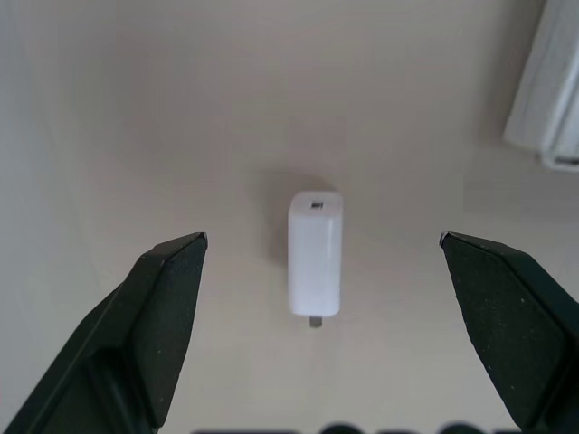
Estimate how far from the lens the white charger at (x=314, y=264) is. Tell me briefly. Roughly 15.6 centimeters.
If I drew a straight line from the white charger at (x=314, y=264) to the spot at pixel (x=533, y=351), how long would it be? Tell me briefly. I'd say 9.7 centimeters.
Where along the depth axis is the spot at pixel (x=148, y=279), counting from the camera? Tell me briefly. 6.9 centimeters.
Tell me the distance between the camera and the spot at pixel (x=525, y=82). Tell me briefly. The camera is 14.3 centimeters from the spot at pixel (x=525, y=82).
Nearer to camera: the spot at pixel (x=517, y=115), or the spot at pixel (x=92, y=281)? Tell me briefly. Looks like the spot at pixel (x=517, y=115).
